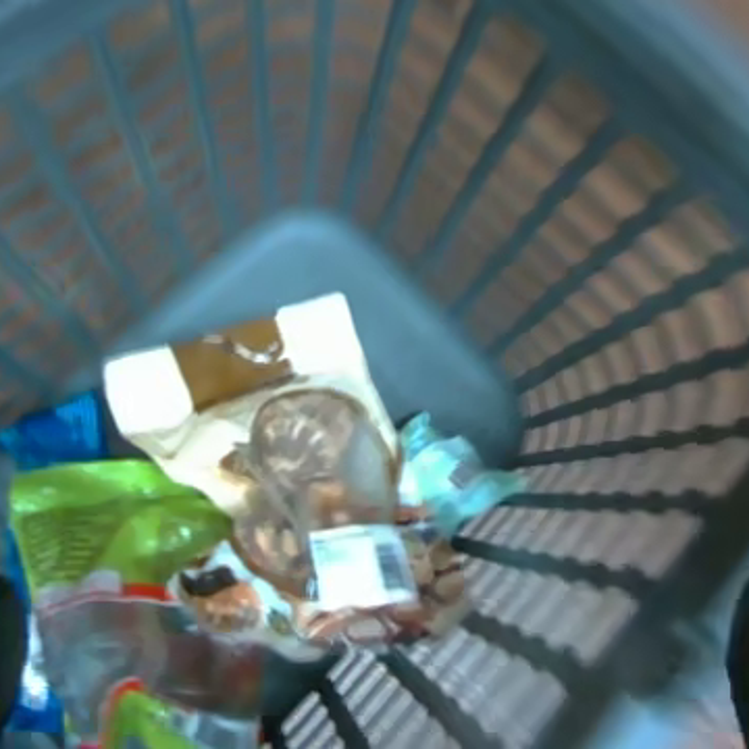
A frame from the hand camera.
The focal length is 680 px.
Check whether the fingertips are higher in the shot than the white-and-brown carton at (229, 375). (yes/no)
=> no
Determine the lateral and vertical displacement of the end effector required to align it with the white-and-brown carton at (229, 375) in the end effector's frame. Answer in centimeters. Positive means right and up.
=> [-8.4, -10.9]
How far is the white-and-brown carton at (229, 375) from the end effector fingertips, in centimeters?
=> 33.1
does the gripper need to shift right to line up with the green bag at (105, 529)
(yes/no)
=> no
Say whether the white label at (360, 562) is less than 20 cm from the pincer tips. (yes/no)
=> no
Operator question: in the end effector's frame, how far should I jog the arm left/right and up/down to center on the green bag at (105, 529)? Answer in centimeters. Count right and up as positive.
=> [-13.8, -15.7]
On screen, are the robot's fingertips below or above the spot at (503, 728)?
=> above
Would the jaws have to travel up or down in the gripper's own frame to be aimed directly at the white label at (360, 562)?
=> down
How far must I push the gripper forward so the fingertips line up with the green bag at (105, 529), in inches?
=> 8.4
